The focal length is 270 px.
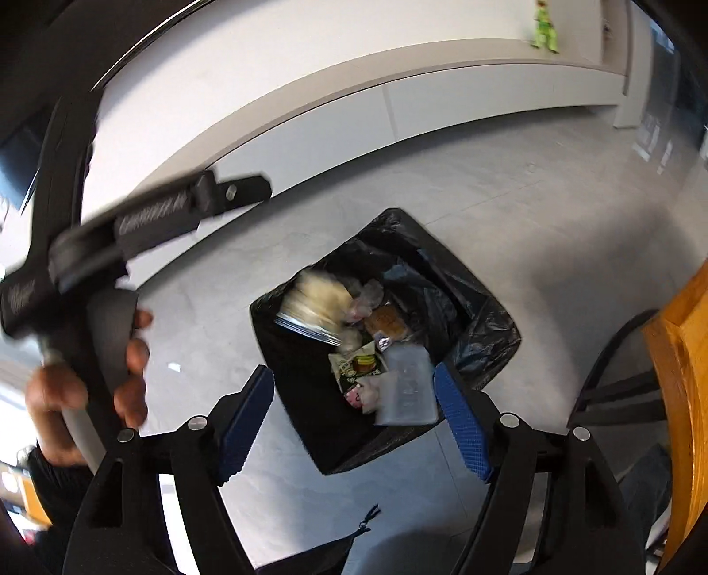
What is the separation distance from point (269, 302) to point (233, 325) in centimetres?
36.4

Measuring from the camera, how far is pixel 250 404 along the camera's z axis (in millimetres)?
89

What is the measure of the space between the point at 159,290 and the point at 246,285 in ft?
1.766

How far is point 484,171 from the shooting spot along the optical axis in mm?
731

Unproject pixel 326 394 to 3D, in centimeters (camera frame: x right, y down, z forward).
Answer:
(-5.3, 18.3, 50.2)

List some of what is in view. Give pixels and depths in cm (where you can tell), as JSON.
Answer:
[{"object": "printed dark packet", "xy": [359, 365], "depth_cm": 53.5}, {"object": "flat frosted clear pouch", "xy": [405, 389]}, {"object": "brown snack packet", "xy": [387, 325], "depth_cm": 56.4}]

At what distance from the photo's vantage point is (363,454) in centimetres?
32.3

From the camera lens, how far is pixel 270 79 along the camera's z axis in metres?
0.598

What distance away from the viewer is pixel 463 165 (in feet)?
2.500

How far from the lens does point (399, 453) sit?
0.493 metres

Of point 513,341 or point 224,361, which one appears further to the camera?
point 224,361

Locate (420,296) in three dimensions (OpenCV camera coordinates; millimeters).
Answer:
(128, -6, 518)

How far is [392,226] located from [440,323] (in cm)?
20.5

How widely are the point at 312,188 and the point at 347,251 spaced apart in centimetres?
53.8

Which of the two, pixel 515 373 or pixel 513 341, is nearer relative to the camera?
pixel 513 341

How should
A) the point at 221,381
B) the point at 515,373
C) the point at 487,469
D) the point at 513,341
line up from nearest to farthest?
the point at 487,469 → the point at 513,341 → the point at 515,373 → the point at 221,381

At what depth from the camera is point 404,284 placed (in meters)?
0.523

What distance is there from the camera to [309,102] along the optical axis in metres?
0.488
